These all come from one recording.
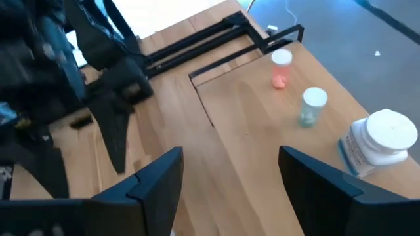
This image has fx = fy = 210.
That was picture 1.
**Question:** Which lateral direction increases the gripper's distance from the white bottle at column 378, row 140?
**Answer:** left

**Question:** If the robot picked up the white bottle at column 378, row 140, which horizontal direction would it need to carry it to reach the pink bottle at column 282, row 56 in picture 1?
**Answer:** left

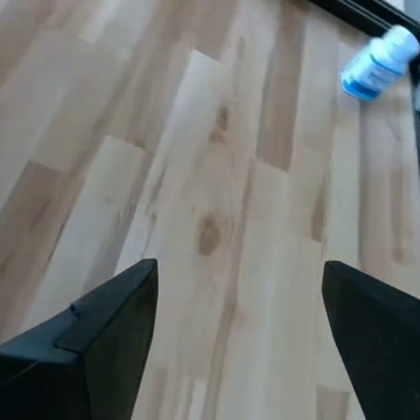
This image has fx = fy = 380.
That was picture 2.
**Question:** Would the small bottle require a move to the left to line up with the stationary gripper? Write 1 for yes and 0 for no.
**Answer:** 1

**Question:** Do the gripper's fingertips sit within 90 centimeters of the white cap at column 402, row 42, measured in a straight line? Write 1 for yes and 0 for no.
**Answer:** 1

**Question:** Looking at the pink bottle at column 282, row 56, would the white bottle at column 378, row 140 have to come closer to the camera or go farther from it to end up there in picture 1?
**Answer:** farther

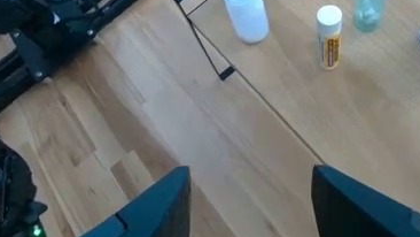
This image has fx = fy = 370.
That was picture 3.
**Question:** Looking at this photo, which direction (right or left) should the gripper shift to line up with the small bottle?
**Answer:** right

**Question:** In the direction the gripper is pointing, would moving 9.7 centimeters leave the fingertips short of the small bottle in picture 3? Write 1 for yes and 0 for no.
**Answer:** 1

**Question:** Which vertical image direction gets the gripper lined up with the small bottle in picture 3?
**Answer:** up

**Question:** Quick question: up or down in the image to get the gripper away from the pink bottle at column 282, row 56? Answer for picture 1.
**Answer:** down

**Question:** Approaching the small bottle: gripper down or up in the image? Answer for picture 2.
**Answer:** up

